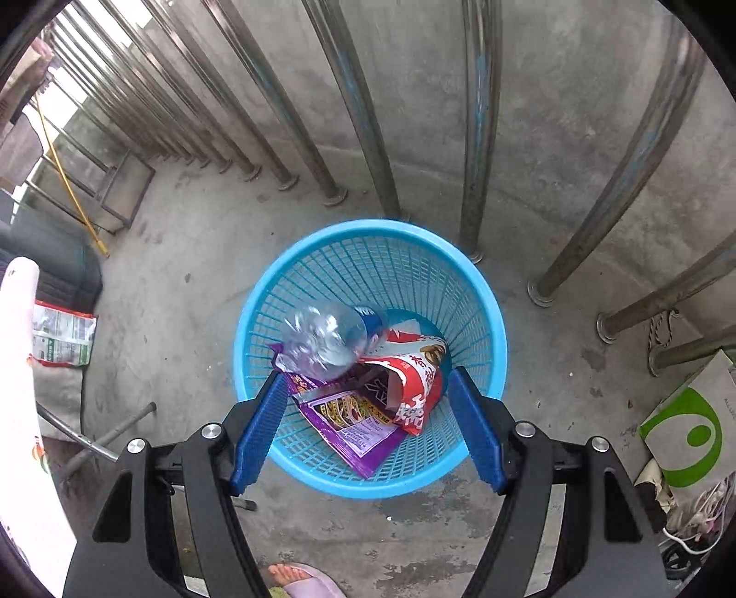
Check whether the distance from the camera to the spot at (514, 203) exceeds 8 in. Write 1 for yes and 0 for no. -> 1
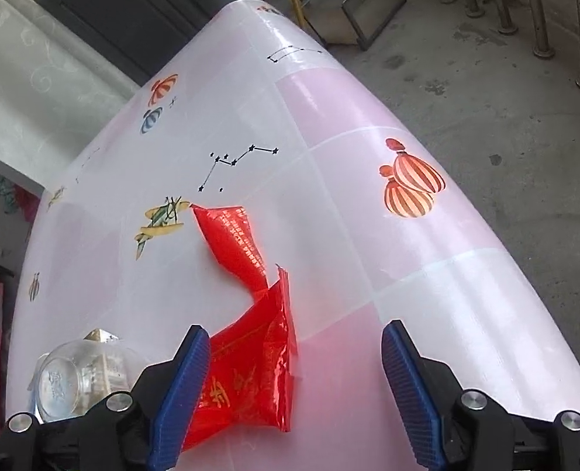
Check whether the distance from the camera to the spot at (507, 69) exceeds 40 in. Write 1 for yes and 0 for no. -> 0
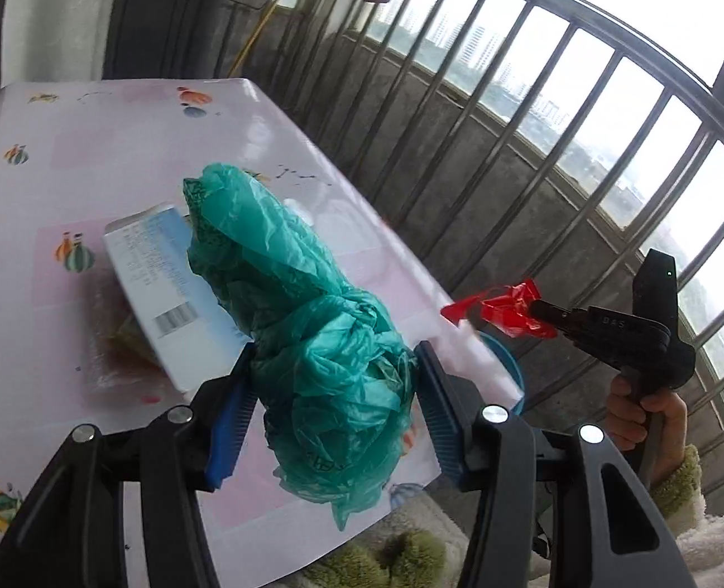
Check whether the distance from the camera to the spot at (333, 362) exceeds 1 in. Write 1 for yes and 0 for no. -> 1
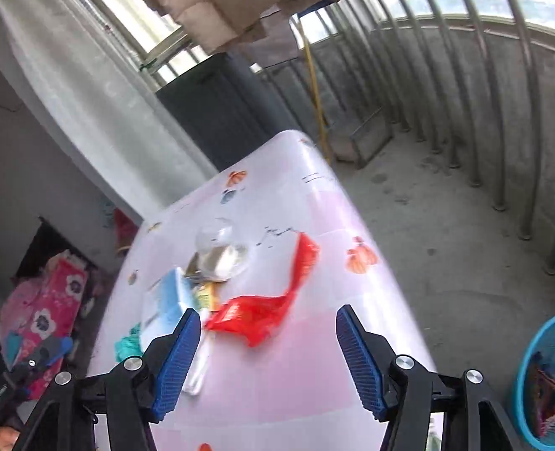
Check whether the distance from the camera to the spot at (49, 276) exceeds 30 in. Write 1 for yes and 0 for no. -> 1
